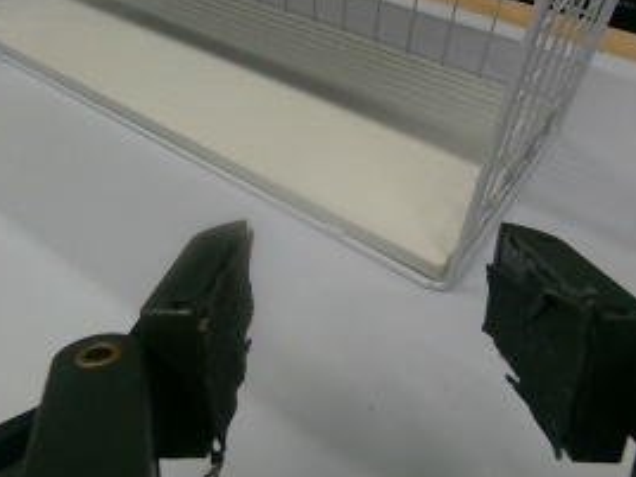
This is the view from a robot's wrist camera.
I want to know how far the spot at (468, 160) is from the camera. (Unit: centimeters) Number only.
27.0
what is distance between the spot at (34, 402) and the spot at (119, 399)
(Unit: centimeters) Number only.
16.3
For the log: distance between the spot at (46, 293) and the spot at (468, 160) (centimeters)? Number only.
21.3
distance camera the spot at (350, 15)
(Unit: centimeters) Number only.
38.4
Where along the depth axis is the spot at (119, 399), counting from the camera (centimeters)? Number only.
6.0
Not the pixel distance, the real one: how far is the spot at (509, 283) from the spot at (350, 15) (centimeters)? Number only.
34.0
Does the camera see the spot at (509, 283) from a shorter distance than the spot at (10, 255)? (Y/N)
Y
Depth estimate for the spot at (46, 293), please. (Unit: centimeters) Number only.
22.5
